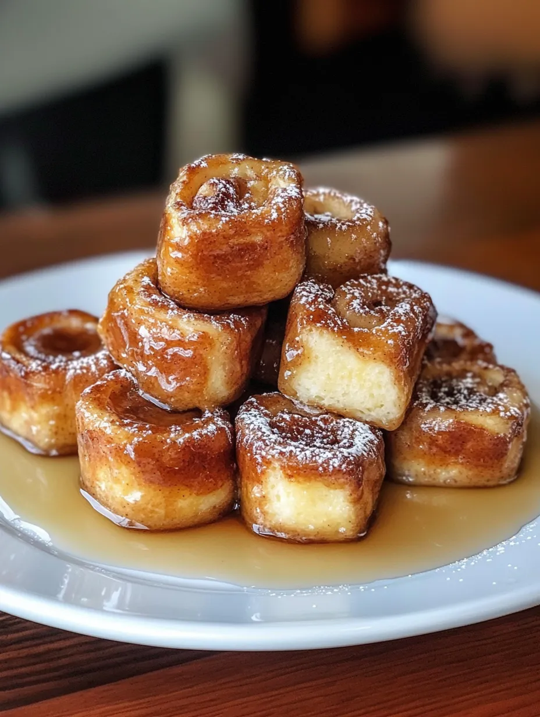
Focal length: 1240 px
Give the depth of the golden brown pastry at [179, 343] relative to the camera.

13in

